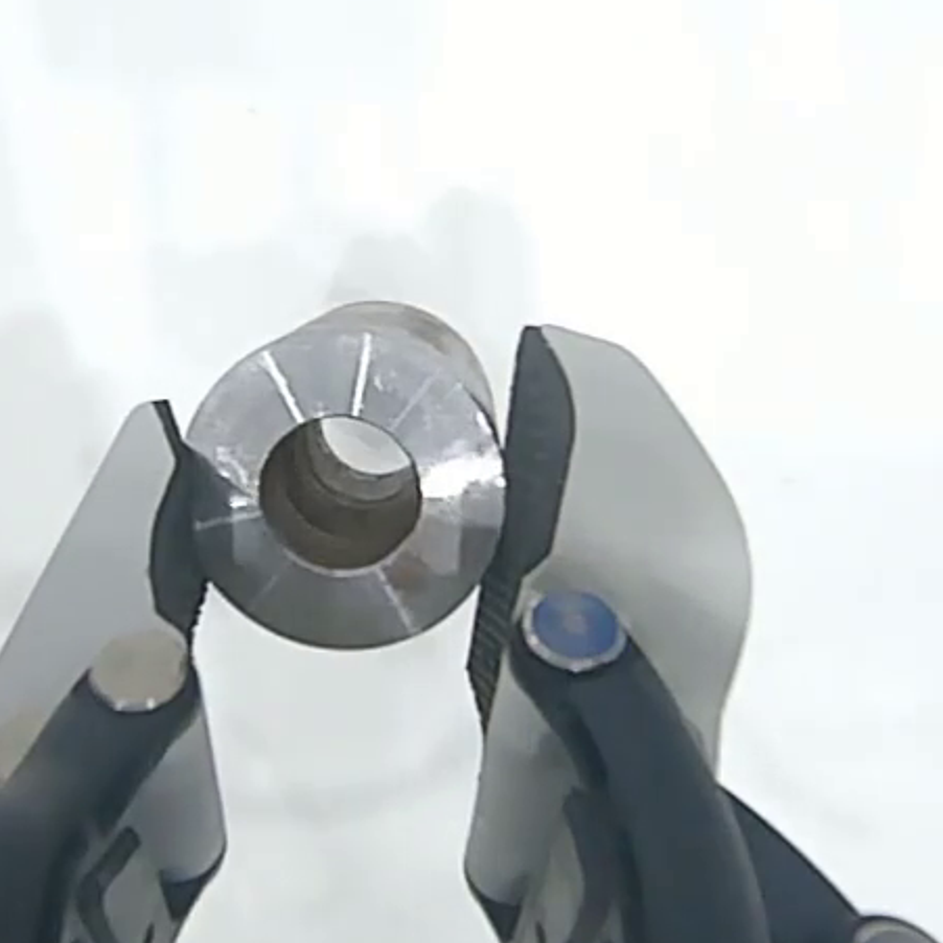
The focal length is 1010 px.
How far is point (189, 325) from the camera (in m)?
0.187
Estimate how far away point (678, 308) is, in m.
0.178
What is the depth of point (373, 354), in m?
0.114
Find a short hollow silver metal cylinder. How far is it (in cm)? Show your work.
Position in the image: (274, 440)
Opposite edges: (328, 312), (365, 649)
Size in the image = √((365 - 328)² + (649 - 312)²) = 339 px
Real size ≈ 3.9 cm
Distance from the camera = focal length × real size / size in the image = 1010 × 3.9 / 339 = 11.6 cm
